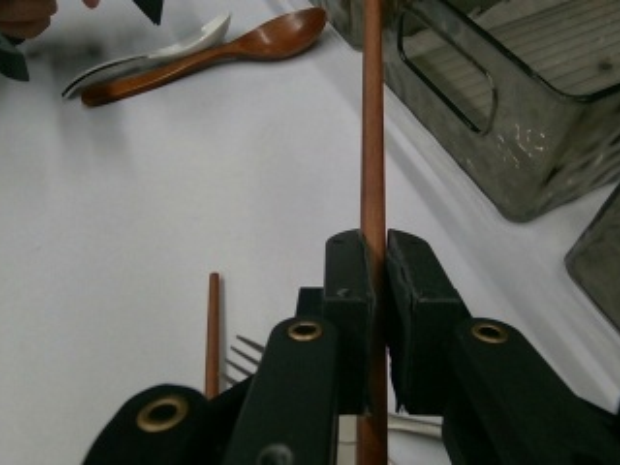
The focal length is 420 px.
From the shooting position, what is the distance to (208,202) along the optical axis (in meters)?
0.24

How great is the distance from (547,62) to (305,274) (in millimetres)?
216

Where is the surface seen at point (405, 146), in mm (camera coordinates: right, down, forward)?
(56, -50, 243)

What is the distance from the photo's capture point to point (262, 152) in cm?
25.8

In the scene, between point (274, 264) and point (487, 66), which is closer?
point (487, 66)

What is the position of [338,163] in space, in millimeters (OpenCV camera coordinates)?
(16, -40, 243)

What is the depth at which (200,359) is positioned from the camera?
188 millimetres

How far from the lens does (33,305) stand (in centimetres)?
21.8

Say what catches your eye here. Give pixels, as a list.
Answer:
- chopstick (371,124)

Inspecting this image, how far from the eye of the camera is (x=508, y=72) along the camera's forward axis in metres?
0.16

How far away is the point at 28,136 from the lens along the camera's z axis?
0.977ft

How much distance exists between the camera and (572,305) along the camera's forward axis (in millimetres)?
177

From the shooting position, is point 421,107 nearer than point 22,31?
Yes

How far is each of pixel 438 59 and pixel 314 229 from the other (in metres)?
0.11

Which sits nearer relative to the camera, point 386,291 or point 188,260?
point 386,291

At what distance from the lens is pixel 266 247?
0.22 m

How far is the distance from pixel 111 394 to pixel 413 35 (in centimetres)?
23.3
